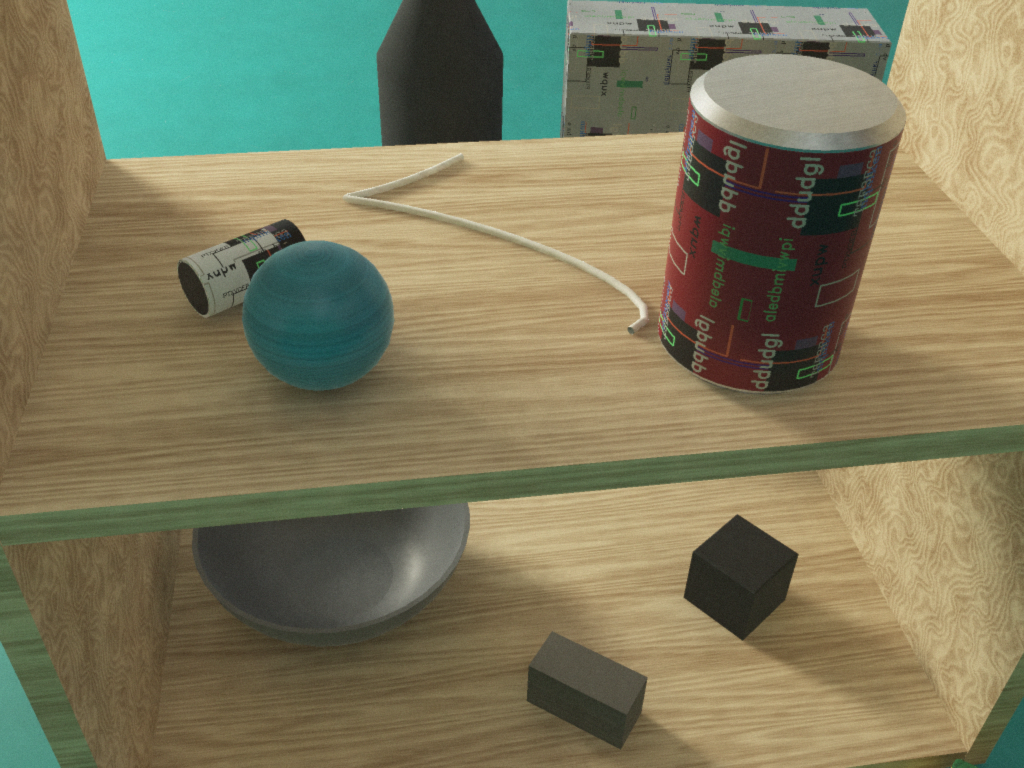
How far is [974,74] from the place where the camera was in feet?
1.63

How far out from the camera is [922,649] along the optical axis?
590 millimetres

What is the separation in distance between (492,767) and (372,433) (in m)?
0.24

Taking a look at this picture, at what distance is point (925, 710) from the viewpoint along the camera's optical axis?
570mm

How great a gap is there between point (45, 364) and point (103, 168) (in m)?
0.17

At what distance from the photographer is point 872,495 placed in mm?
636

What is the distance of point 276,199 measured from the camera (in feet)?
1.68

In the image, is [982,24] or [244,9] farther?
[244,9]

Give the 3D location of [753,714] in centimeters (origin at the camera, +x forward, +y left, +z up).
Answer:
(56.5, -13.3, -18.2)

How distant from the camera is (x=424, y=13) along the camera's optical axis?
0.67 metres

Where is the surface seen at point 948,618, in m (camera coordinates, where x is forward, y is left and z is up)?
(0.560, -0.237, -0.128)

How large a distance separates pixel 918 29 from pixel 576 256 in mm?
235

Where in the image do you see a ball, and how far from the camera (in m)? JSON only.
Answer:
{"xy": [318, 315], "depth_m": 0.360}

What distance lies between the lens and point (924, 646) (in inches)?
23.13

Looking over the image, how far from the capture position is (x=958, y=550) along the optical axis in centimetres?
54.4

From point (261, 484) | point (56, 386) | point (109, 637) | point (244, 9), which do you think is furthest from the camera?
point (244, 9)

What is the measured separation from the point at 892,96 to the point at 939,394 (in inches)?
4.73
